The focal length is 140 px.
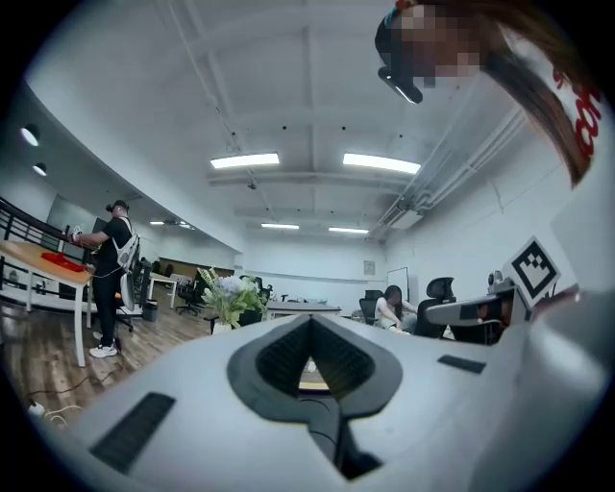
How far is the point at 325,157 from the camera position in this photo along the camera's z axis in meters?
2.656

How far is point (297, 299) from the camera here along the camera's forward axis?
14.850 ft

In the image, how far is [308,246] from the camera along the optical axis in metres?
5.277

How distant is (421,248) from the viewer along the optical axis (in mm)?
3218

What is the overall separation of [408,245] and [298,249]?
3.645 m

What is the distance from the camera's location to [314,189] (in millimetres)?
3503

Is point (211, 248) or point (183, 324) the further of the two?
point (211, 248)

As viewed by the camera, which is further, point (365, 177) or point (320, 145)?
point (365, 177)

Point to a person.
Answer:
(107, 274)

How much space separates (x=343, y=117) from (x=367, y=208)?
2608 millimetres

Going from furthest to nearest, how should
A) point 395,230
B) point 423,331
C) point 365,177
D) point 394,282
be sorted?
point 395,230 → point 394,282 → point 365,177 → point 423,331

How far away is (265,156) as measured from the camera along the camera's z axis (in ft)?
6.022

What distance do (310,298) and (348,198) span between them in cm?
345.4

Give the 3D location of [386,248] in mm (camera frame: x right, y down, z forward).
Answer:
(2994, 107, 5110)

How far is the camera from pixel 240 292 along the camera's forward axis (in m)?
0.364

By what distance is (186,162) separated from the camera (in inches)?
94.21

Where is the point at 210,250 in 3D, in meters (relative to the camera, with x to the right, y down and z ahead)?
(-3.754, 0.183, 5.001)

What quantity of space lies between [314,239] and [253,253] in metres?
2.379
